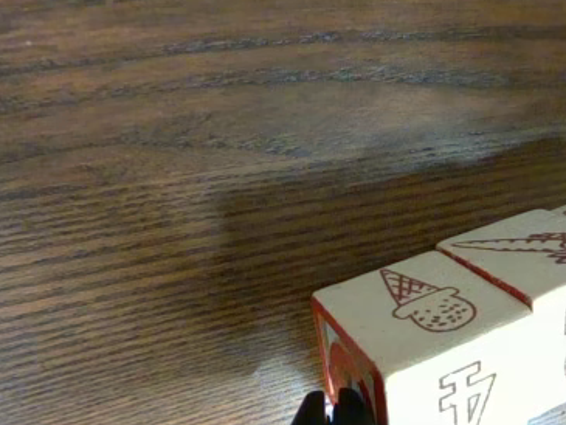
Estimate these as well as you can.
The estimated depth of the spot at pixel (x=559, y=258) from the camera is 9.2cm.
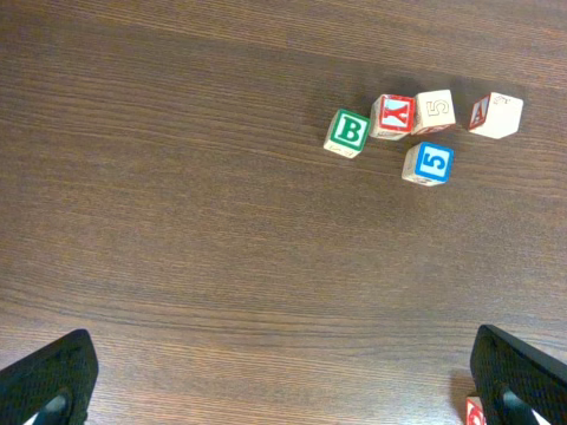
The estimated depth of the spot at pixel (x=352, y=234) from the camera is 35.3cm.
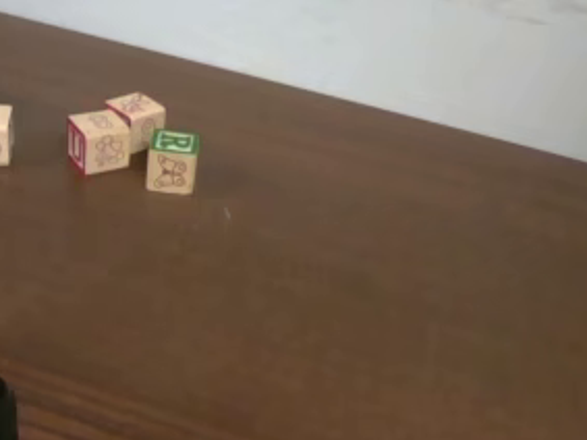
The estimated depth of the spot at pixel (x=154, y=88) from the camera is 57.7cm.
